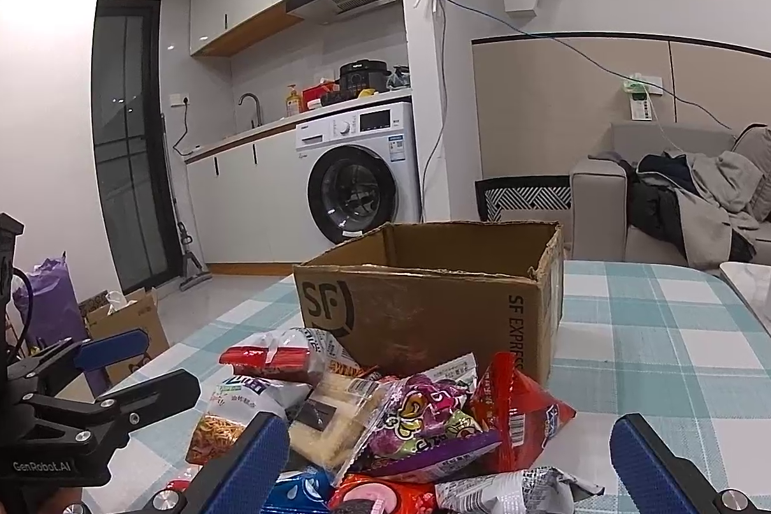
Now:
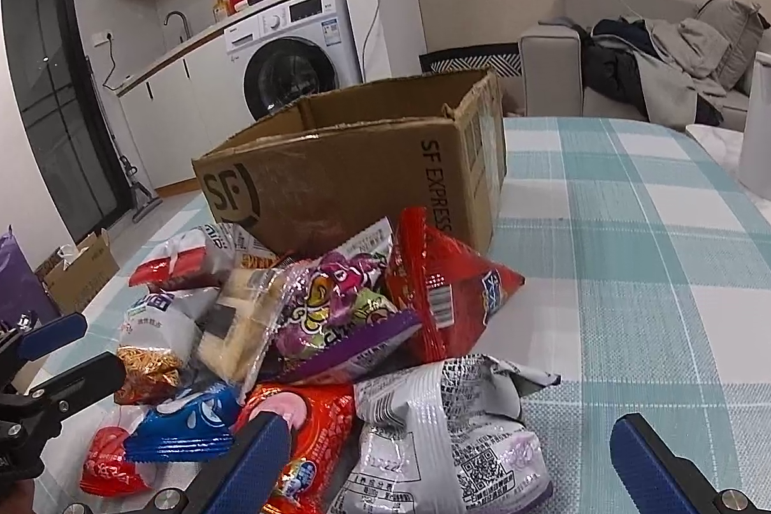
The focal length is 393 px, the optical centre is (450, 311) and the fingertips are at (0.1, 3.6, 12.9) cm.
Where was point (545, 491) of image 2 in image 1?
out of view
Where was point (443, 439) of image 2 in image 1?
out of view
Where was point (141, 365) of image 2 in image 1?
[231, 436]
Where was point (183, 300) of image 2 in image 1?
[277, 389]
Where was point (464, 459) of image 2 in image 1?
out of view
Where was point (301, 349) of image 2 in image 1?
[393, 450]
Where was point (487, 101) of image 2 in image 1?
[556, 258]
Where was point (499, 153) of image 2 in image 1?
[559, 301]
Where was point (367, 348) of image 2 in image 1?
[453, 457]
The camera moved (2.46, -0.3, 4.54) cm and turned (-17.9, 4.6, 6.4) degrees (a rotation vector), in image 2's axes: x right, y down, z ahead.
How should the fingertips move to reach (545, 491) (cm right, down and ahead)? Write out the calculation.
Match in image 1: out of view, so can't triangulate
Depth by eye ≈ 13.0 cm
Right of the camera ≈ 3.5 cm
Down from the camera ≈ 6.6 cm
Offset = (right, down, depth) − fingertips = (3.5, 6.6, 13.0) − (0.1, 3.6, 12.9) = (3.4, 3.0, 0.1) cm
Between the fingers? no
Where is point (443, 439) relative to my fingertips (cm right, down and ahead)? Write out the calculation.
Match in image 1: out of view, so can't triangulate
Depth by eye ≈ 11.0 cm
Right of the camera = (x − centre x) × depth ÷ focal length = (443 − 450) × 11.0 ÷ 393 = -0.2 cm
Down from the camera = (y − centre y) × depth ÷ focal length = (439 − 311) × 11.0 ÷ 393 = 3.6 cm
Offset = (right, down, depth) − fingertips = (-0.2, 3.6, 11.0) − (0.1, 3.6, 12.9) = (-0.3, 0.0, -1.9) cm
Between the fingers? yes
